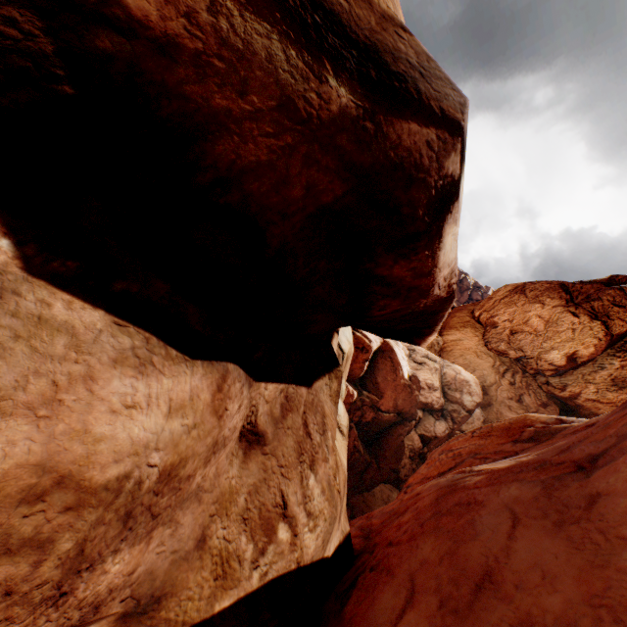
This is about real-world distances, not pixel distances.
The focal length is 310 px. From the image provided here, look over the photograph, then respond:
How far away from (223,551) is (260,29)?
4067mm

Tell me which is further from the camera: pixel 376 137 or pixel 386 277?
pixel 386 277

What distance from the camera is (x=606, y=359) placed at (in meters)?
29.1

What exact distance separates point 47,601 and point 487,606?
3.05m

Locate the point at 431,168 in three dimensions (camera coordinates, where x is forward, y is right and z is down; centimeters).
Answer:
(251, 94, -116)

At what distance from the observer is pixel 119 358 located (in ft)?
6.38

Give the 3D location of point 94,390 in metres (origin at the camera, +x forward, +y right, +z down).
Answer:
(1.75, -1.22, 0.43)

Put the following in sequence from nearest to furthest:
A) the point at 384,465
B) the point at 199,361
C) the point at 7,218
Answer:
the point at 7,218 → the point at 199,361 → the point at 384,465

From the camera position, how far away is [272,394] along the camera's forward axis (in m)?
3.98

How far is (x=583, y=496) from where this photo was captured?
345 centimetres

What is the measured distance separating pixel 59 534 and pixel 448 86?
4.05 meters

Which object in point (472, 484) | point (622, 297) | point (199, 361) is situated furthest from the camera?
point (622, 297)

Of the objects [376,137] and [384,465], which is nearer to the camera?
[376,137]

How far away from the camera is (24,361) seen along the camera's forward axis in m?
1.54

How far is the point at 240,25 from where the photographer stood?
66.2 inches

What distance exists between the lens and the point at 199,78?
1.67 m

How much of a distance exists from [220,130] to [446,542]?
478 centimetres

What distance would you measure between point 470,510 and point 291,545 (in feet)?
8.01

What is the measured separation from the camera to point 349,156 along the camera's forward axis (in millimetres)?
2246

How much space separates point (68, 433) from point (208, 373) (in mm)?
1067

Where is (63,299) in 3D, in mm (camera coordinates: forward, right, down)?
(1837, -1467, -83)

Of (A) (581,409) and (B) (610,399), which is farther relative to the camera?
(A) (581,409)

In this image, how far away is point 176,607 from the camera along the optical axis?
2475mm
